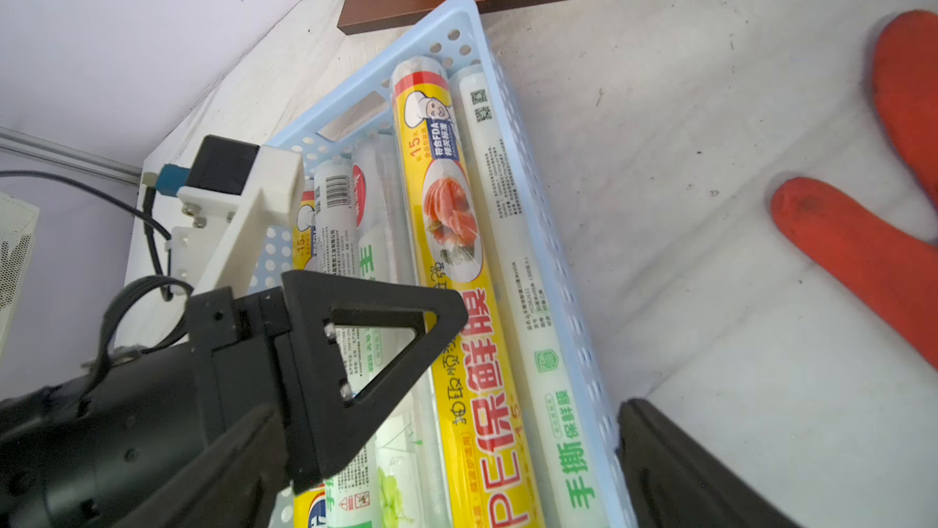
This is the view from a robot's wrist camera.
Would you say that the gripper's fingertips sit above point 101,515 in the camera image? Yes.
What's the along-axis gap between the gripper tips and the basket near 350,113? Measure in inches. The basket near 350,113: 9.5 inches.
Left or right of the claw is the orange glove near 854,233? That's right.
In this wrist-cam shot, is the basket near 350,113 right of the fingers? No
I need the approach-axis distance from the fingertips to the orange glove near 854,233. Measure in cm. Roughly 7.4 centimeters ahead of the tips.
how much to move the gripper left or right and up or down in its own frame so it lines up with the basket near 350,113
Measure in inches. Shift 3.3 inches left and 1.1 inches up.
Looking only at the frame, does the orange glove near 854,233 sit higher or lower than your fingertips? The orange glove near 854,233 is higher in the frame.
